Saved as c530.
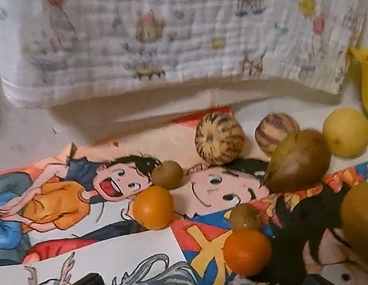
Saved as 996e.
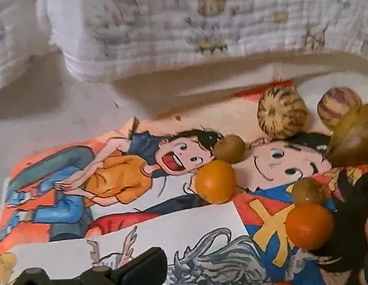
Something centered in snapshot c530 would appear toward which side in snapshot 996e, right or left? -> right
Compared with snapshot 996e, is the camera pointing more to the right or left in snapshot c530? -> right
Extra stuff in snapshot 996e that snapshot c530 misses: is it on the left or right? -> left
